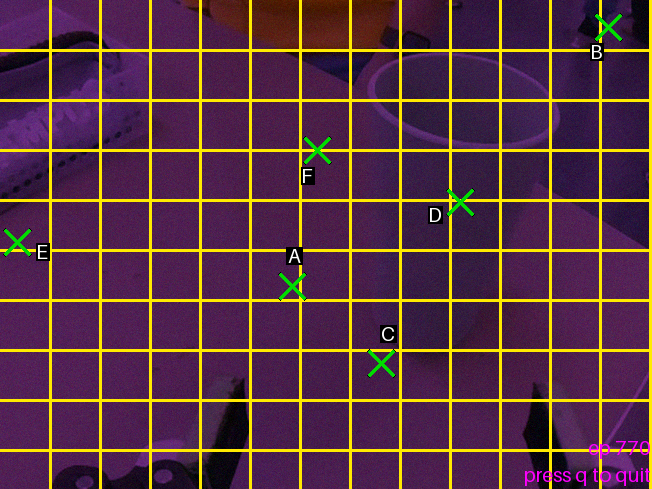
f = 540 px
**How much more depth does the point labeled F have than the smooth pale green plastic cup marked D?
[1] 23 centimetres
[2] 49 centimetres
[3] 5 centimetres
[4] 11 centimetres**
1

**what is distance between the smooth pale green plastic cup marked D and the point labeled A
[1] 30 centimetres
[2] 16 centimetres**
2

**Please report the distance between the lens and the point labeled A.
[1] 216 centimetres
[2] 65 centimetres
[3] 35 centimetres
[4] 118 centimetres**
3

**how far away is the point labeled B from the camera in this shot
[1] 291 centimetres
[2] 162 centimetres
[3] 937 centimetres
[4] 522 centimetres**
1

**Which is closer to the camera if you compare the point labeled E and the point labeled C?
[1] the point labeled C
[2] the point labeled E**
1

